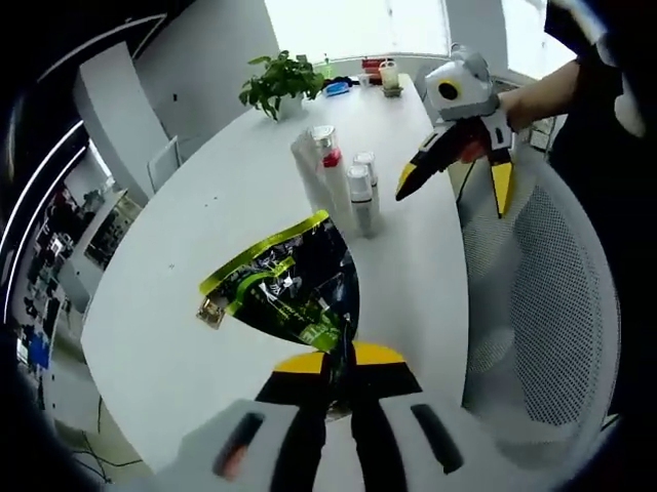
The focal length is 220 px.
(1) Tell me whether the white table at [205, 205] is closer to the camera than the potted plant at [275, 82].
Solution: Yep.
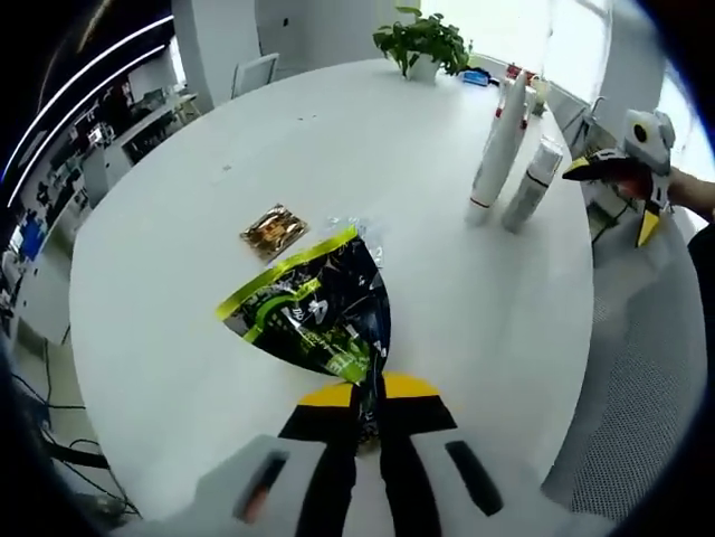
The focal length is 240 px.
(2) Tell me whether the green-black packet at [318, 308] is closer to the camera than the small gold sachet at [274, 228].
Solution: Yep.
